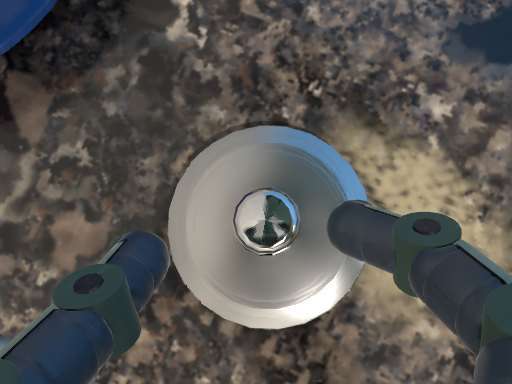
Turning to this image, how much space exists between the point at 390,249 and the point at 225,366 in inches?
3.78

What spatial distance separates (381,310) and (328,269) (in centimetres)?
2.3

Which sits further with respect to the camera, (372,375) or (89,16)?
(89,16)

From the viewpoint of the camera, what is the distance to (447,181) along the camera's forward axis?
15.9cm

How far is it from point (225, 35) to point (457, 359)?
0.442 feet

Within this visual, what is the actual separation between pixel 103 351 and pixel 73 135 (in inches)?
4.56

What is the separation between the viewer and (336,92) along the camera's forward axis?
165mm

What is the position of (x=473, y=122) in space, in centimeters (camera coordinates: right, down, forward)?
(7.4, -2.4, 16.1)

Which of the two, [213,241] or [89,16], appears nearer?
[213,241]

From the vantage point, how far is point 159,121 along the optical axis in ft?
0.55

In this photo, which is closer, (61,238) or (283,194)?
(283,194)

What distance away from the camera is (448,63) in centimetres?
16.4

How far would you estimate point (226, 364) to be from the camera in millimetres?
155

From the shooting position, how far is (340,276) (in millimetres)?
150

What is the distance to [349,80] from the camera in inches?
6.50

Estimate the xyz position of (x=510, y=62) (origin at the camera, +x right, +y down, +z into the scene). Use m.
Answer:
(0.088, -0.045, 0.162)

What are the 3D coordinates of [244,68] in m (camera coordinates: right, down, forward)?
(-0.004, -0.044, 0.168)

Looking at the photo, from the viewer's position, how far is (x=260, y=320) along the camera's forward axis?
0.495 feet

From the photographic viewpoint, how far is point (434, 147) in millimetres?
160

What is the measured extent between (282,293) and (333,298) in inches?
0.65
